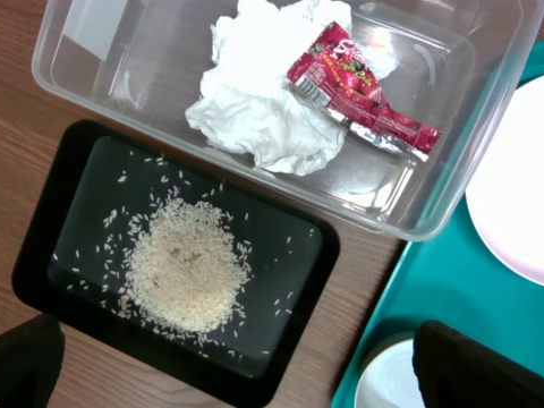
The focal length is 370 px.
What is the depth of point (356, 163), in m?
0.34
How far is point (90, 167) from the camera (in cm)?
37.7
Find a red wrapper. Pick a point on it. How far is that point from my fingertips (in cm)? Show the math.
Where the fingertips would meet: at (237, 336), depth ≈ 9.5 cm
Red wrapper: at (331, 74), depth ≈ 31.3 cm
Ahead = object depth − fingertip depth = 31.3 − 9.5 = 21.8 cm
Right of the fingertips ≈ 7.8 cm
Down from the fingertips ≈ -14.6 cm
Total distance = √(ahead² + right² + down²) = √(21.8² + 7.8² + (-14.6)²) = 27.4 cm
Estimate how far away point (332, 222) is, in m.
0.35
